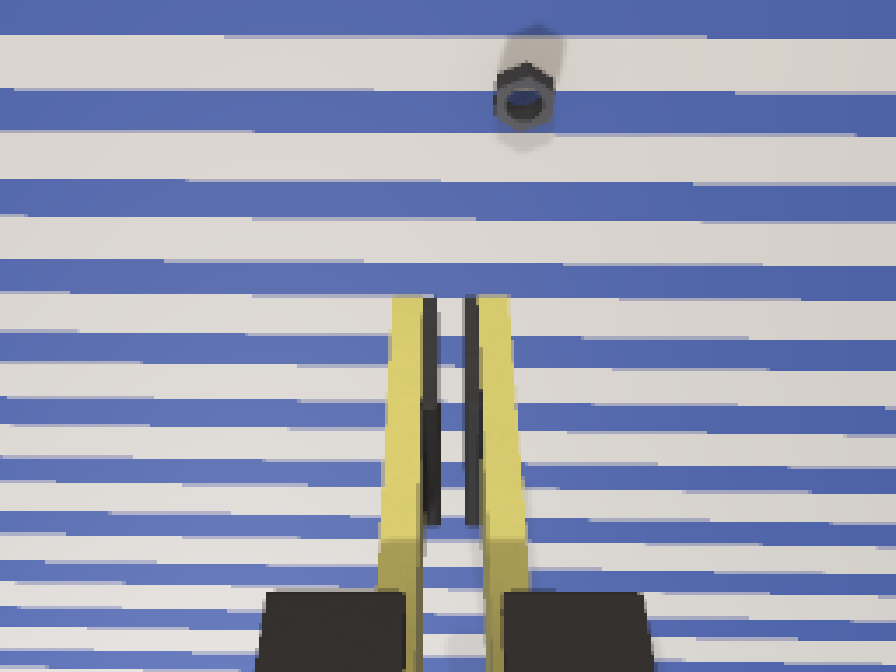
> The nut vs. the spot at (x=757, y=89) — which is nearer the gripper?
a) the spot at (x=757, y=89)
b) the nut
b) the nut
